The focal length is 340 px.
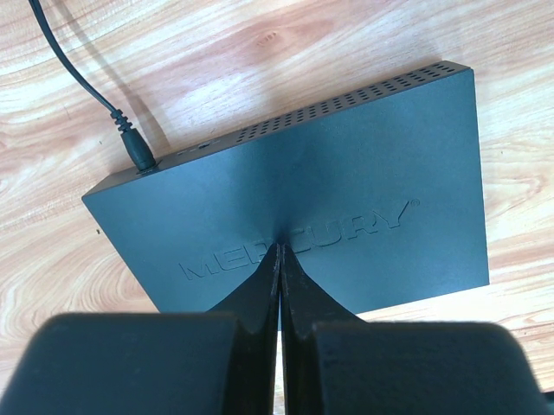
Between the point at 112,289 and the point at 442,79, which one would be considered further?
the point at 112,289

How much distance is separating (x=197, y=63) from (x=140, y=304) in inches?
5.68

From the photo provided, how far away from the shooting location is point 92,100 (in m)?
0.146

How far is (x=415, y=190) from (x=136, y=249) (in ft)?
0.404

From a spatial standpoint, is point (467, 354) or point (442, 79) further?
point (442, 79)

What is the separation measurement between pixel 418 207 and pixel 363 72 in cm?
6.0

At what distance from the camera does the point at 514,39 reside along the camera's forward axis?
5.06 inches

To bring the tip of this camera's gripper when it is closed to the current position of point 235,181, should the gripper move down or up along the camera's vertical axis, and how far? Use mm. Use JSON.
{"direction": "up", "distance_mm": 32}

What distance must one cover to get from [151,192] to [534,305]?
21.4cm

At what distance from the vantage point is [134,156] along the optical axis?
0.140 metres

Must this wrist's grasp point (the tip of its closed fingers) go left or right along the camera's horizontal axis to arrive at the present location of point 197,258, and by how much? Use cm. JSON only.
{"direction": "left", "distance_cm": 3.8}

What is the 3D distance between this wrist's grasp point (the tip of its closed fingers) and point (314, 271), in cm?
1.8

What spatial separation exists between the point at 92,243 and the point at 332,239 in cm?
13.1

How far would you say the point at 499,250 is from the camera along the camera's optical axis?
6.87 inches

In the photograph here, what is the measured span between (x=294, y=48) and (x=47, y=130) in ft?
0.388

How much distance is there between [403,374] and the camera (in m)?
0.030

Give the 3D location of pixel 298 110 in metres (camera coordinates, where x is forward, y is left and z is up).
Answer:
(0.142, -0.006, 0.042)

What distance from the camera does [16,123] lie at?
15.2cm

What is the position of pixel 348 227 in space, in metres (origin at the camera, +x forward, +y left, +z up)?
(0.142, -0.027, -0.008)

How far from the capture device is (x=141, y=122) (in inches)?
5.90

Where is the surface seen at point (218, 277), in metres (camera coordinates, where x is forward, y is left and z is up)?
(0.159, 0.030, -0.032)

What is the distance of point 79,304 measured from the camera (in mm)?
206

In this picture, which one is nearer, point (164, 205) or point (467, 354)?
point (467, 354)

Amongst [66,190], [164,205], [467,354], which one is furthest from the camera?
[66,190]

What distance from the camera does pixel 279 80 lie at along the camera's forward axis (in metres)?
0.139

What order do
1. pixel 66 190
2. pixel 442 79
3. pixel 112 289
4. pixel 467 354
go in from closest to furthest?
1. pixel 467 354
2. pixel 442 79
3. pixel 66 190
4. pixel 112 289

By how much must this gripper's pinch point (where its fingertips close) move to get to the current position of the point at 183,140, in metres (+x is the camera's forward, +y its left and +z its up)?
(0.004, 0.044, 0.052)
